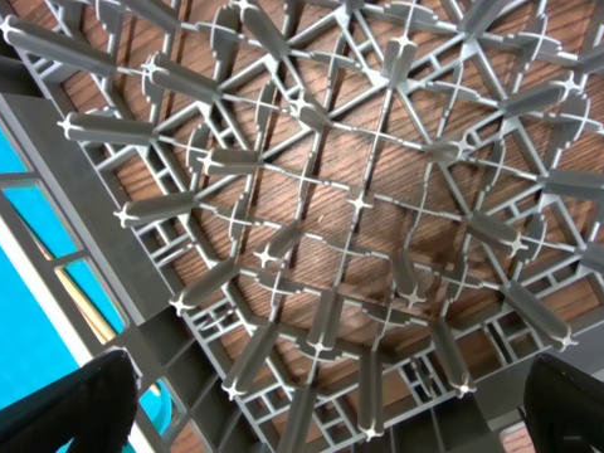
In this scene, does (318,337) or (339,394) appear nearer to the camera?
(318,337)

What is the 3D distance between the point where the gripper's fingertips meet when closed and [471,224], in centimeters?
18.0

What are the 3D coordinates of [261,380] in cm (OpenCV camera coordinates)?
(-2.9, 11.1, 29.7)

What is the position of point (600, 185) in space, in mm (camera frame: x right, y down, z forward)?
(140, -19, 181)

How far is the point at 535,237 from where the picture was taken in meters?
0.242

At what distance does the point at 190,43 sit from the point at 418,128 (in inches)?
6.36

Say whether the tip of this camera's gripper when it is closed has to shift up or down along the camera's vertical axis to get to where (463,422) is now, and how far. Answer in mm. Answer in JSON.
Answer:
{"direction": "down", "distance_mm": 90}

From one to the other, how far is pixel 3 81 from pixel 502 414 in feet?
1.230

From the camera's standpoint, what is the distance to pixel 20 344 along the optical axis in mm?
332

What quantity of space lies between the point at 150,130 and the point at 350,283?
169mm

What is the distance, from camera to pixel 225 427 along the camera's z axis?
284mm

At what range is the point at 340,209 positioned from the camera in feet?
0.902

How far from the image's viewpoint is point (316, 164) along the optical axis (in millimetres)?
273

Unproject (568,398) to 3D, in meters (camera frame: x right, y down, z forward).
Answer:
(0.052, 0.033, 0.075)

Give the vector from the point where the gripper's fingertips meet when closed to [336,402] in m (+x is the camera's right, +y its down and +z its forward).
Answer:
(0.019, 0.090, 0.193)

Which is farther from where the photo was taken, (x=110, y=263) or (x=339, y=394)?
(x=339, y=394)

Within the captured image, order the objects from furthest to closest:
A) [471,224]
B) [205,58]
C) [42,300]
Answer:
1. [205,58]
2. [471,224]
3. [42,300]

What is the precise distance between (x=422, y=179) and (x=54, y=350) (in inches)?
12.06

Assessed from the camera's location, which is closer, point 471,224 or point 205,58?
point 471,224

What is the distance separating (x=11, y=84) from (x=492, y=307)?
35.3 centimetres

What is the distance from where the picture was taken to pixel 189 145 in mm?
263

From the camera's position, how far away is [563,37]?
23.9cm

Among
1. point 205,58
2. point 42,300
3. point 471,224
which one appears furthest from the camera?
point 205,58

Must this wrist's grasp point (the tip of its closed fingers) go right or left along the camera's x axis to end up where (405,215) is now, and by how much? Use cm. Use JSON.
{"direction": "right", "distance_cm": 6.4}

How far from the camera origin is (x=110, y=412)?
0.288 feet

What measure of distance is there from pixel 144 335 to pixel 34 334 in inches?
5.64

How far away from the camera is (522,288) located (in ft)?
0.802
